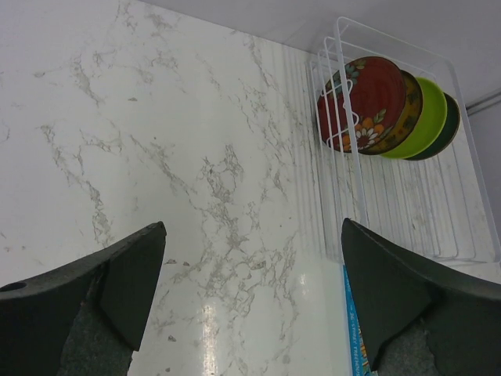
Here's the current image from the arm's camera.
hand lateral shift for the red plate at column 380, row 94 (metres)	right by 0.197
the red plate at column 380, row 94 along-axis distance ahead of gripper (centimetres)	33.5
